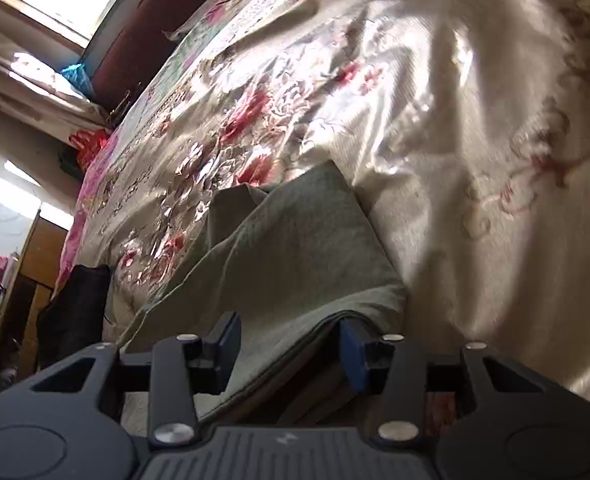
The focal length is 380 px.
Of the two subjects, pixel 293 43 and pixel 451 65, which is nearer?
pixel 451 65

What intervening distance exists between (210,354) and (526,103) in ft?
0.657

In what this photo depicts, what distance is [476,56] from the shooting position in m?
0.212

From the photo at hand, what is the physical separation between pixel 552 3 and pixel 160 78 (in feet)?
3.975

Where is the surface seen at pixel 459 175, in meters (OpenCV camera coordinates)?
(0.091, -0.036, 0.198)

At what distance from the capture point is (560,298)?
133 millimetres

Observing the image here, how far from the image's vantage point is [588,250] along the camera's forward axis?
5.07 inches

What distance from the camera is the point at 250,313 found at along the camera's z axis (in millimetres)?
223

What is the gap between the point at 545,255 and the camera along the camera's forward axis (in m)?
0.144

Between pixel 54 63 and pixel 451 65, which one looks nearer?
pixel 451 65

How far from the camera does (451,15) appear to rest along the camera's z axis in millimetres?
246

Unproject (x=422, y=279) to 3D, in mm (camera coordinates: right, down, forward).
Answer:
(64, 20, 185)

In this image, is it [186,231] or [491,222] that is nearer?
[491,222]

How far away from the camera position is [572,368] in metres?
0.120

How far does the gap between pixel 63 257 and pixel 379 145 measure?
117.9 cm

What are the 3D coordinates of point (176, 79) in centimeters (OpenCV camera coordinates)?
(-32.8, -44.6, 96.5)

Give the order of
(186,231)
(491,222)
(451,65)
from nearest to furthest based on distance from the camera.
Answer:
(491,222)
(451,65)
(186,231)

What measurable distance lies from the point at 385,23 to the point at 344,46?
0.053 meters

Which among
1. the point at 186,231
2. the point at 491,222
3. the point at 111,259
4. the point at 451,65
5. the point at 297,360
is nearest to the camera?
the point at 297,360

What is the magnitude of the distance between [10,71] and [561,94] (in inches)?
111.51

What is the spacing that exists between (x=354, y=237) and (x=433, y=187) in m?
0.057

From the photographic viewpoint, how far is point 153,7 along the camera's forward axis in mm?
1810

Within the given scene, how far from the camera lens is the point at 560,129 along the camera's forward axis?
0.154m
